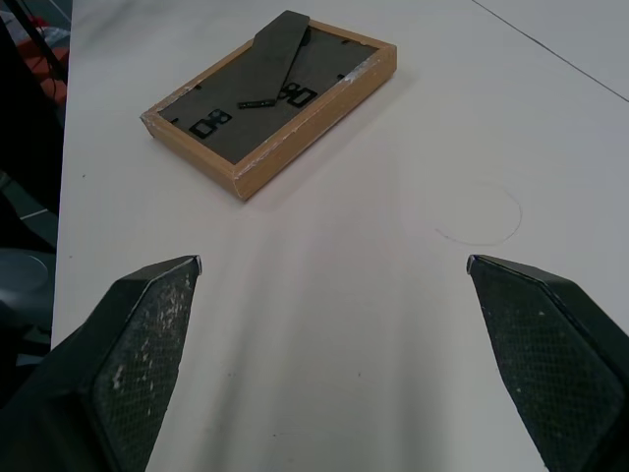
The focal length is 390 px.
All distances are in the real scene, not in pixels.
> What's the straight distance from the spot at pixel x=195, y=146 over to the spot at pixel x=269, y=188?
It comes to 5.5 cm.
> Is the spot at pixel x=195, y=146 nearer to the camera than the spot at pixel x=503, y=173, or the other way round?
The closer one is the spot at pixel x=503, y=173.
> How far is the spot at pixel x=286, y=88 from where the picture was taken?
Depth: 26.3 cm.
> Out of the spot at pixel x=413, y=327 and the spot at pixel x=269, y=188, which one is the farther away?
It would be the spot at pixel x=269, y=188.
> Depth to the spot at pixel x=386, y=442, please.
The depth is 14.9 cm.
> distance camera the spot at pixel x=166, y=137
About 26.8 cm.
